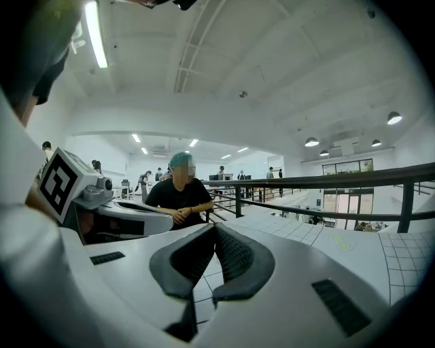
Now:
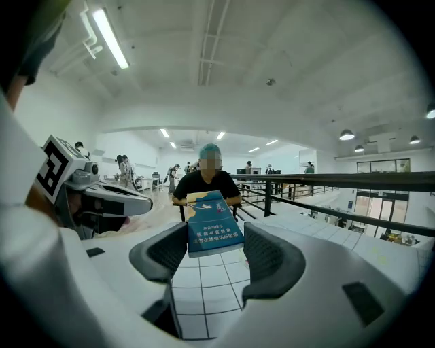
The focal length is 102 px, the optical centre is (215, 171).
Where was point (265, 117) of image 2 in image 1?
[236, 126]
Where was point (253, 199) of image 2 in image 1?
[225, 204]
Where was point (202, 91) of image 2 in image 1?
[177, 98]
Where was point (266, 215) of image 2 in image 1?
[237, 217]
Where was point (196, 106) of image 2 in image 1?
[170, 112]
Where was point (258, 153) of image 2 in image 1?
[230, 160]
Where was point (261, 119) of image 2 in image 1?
[232, 129]
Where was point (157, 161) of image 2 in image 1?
[126, 167]
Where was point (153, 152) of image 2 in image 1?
[123, 158]
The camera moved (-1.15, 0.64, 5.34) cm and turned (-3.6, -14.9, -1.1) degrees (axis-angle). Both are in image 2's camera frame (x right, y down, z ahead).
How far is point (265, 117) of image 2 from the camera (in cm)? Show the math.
Same point in image 1: (236, 126)
Lens distortion: too large to triangulate
Depth by eye ≈ 267.3 cm
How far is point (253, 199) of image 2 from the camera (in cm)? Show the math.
Same point in image 1: (225, 204)
Lens distortion: small
Without the rotation = (225, 204) rotated by (3.6, 14.9, 1.1) degrees = (252, 199)
Shift in x = 252 − 253 = -1 px, too small to triangulate
Depth by eye ≈ 352.3 cm
